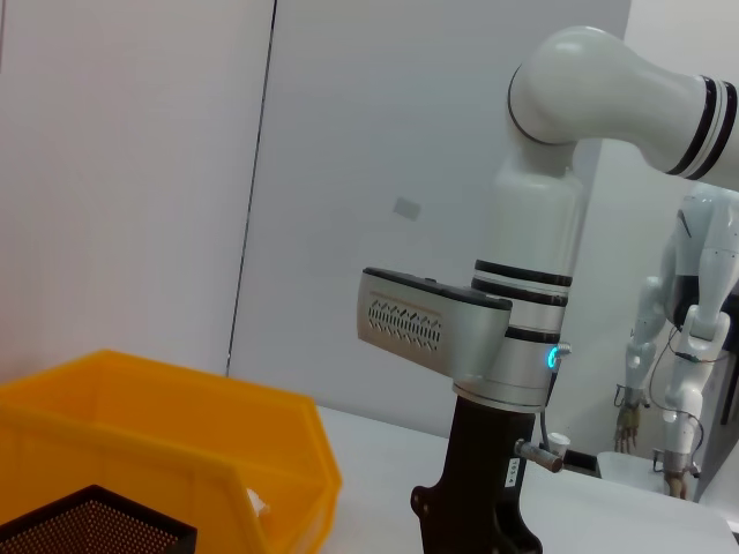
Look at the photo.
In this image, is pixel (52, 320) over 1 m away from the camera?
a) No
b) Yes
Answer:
a
